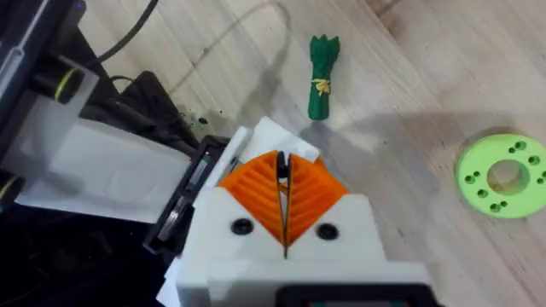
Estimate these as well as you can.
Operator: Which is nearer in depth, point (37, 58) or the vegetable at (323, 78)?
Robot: Point (37, 58)
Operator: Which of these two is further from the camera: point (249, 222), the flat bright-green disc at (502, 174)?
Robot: The flat bright-green disc at (502, 174)
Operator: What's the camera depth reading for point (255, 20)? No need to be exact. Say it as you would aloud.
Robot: Forty-one centimetres
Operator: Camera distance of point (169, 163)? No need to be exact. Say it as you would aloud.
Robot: Twenty-two centimetres
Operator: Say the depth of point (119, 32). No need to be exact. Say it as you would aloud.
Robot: Forty-eight centimetres
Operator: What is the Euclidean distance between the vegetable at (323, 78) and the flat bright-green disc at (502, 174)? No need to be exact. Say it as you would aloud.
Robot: Twenty-two centimetres
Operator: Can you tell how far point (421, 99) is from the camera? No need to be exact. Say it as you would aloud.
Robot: Thirty-six centimetres
